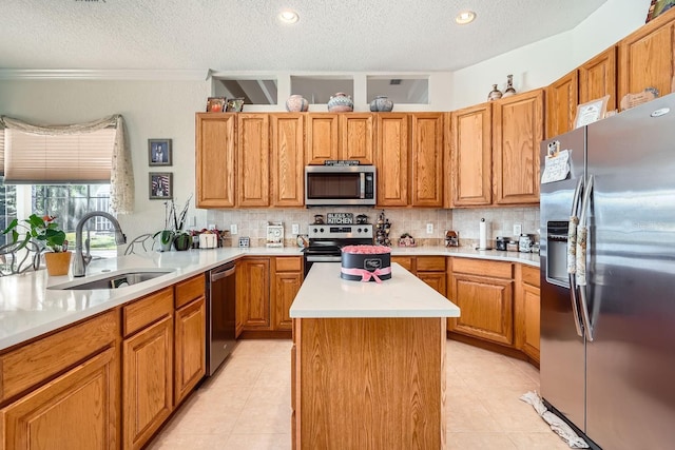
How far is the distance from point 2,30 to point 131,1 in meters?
1.39

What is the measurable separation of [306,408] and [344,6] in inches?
107

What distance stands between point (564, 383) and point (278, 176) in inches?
114

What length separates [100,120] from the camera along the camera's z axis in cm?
348

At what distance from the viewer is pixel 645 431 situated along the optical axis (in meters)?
1.33

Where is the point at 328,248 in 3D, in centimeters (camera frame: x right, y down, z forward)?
(-10, 25, 333)

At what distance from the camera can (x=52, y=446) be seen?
3.40ft

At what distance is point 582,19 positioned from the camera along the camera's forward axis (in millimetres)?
2686

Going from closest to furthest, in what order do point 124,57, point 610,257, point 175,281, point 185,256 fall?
point 610,257 < point 175,281 < point 185,256 < point 124,57

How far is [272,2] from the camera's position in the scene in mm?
2406

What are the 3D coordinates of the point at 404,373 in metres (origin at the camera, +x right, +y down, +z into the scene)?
(0.27, 0.61, 1.27)

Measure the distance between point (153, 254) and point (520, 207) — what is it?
357 centimetres

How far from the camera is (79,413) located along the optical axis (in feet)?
3.79

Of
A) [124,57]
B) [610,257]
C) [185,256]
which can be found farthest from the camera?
[124,57]

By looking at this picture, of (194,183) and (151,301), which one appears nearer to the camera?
(151,301)

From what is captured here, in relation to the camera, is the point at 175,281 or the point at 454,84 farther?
the point at 454,84

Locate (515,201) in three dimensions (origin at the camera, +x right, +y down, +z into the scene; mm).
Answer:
(1654, -216, 2900)

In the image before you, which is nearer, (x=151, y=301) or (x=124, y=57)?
(x=151, y=301)

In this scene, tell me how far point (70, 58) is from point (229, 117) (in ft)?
5.65

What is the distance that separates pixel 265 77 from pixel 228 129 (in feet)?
2.64

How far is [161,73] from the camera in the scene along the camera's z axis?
3504 mm

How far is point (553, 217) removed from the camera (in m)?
1.89

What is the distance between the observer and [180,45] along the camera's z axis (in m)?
3.01
